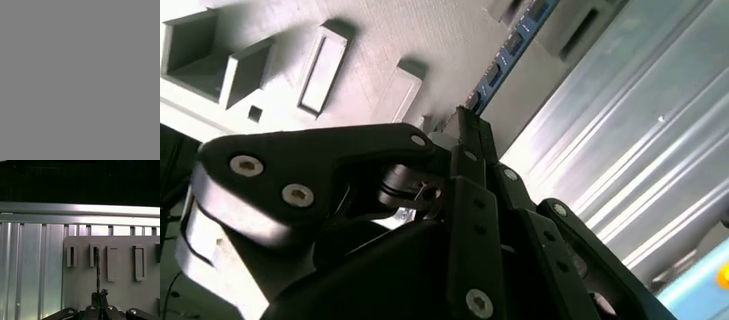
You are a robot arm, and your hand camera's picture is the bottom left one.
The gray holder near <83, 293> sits 224 mm from the camera.
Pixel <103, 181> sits 1058 mm from the camera.
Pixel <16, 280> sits 237 mm from the camera.
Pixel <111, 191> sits 1049 mm from the camera.
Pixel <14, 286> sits 236 mm from the camera.
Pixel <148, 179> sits 1038 mm from the camera.
